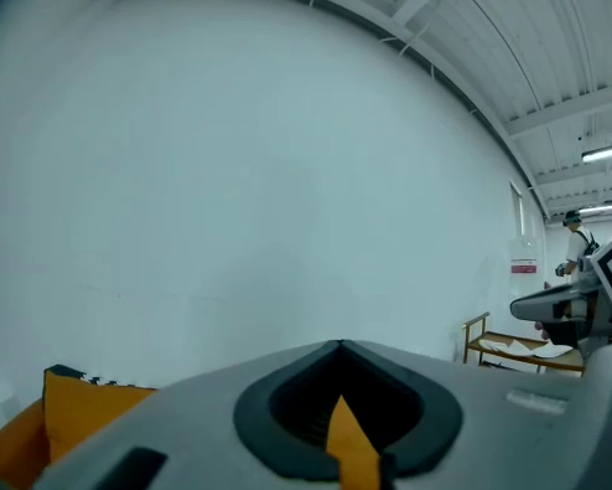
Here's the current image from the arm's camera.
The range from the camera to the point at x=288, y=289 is 576 millimetres.
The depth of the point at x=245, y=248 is 551 millimetres.
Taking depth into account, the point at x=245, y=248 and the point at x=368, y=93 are 943 millimetres apart.
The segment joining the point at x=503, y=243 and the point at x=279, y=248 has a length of 1946 millimetres.
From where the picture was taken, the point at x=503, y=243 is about 1149 millimetres away.
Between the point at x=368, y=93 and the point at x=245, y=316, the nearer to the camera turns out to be the point at x=245, y=316.
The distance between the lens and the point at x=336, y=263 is 633 millimetres.
